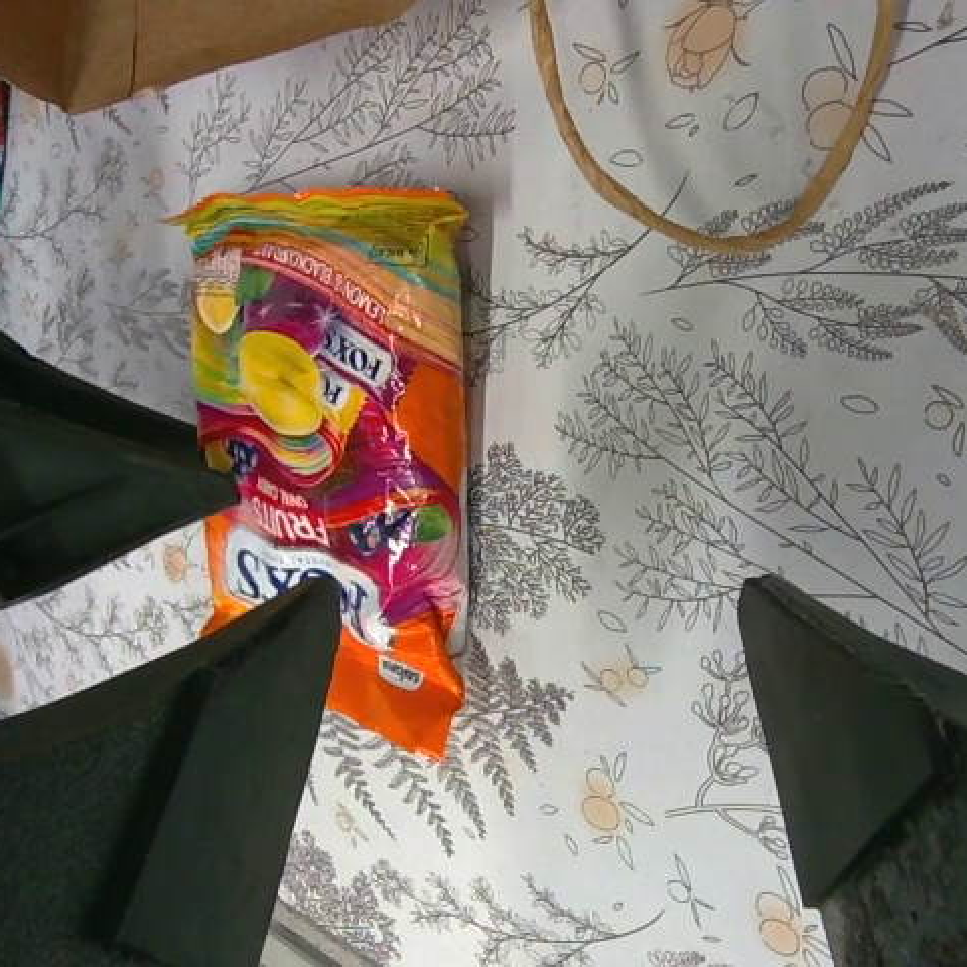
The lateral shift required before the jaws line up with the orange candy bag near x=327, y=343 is 2.4 inches to the left.
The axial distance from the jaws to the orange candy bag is 3.8 inches.
